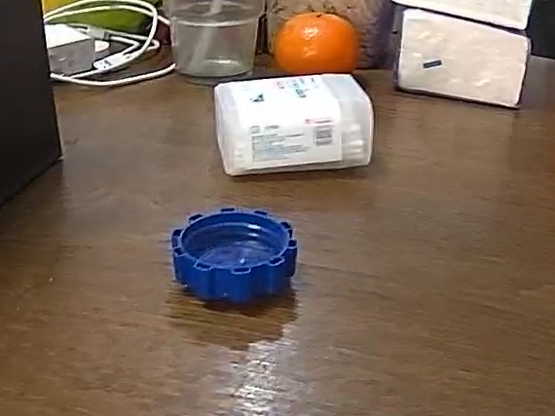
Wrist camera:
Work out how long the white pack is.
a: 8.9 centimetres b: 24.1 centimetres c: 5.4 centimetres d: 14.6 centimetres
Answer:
a
